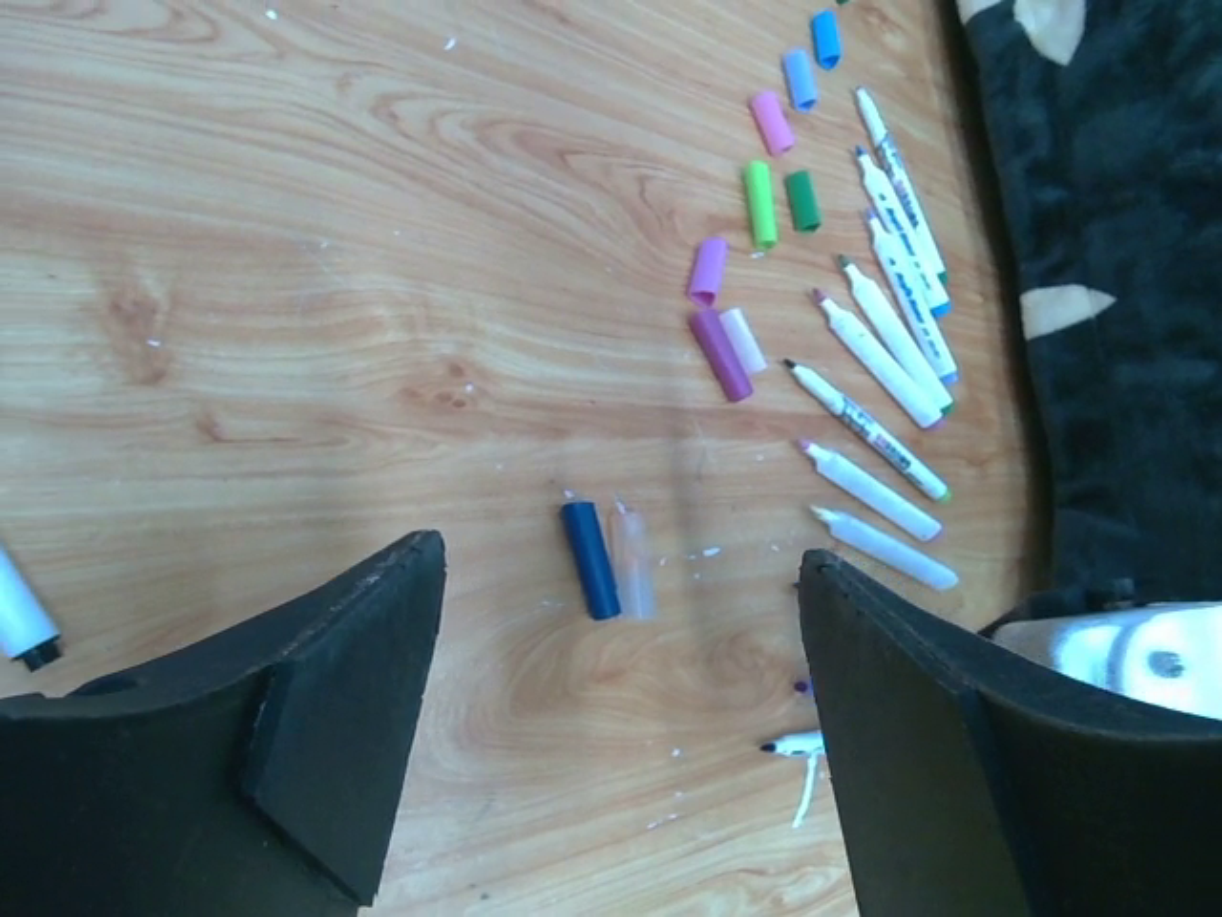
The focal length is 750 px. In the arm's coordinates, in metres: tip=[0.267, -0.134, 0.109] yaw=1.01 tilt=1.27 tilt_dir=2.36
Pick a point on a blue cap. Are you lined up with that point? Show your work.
Blue cap: at (799, 71)
Going straight down, the gripper lands at: (428, 609)
Offset right in the picture: about 0.170 m
Offset up in the picture: about 0.308 m
Picture right, in the arm's axes = (cos(yaw), sin(yaw)) = (cos(1.01), sin(1.01)) = (0.532, 0.847)
Picture up, in the arm's axes = (-sin(yaw), cos(yaw)) = (-0.847, 0.532)
Move = offset right * picture right + offset up * picture up = 0.170 * (0.532, 0.847) + 0.308 * (-0.847, 0.532) = (-0.170, 0.308) m
Goal = tip + move = (0.267, -0.134) + (-0.170, 0.308) = (0.097, 0.174) m
Distance to move = sqrt((-0.170)^2 + 0.308^2) = 0.352 m
Lined up (within 0.02 m)? 0.352 >= 0.02, so no
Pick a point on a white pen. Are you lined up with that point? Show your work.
White pen: at (846, 325)
Going straight down, the gripper lands at: (428, 609)
Offset right in the picture: about 0.201 m
Offset up in the picture: about 0.163 m
Picture right, in the arm's axes = (cos(yaw), sin(yaw)) = (cos(1.01), sin(1.01)) = (0.532, 0.847)
Picture up, in the arm's axes = (-sin(yaw), cos(yaw)) = (-0.847, 0.532)
Move = offset right * picture right + offset up * picture up = 0.201 * (0.532, 0.847) + 0.163 * (-0.847, 0.532) = (-0.031, 0.257) m
Goal = tip + move = (0.267, -0.134) + (-0.031, 0.257) = (0.236, 0.123) m
Distance to move = sqrt((-0.031)^2 + 0.257^2) = 0.259 m
Lined up (within 0.02 m)? 0.259 >= 0.02, so no
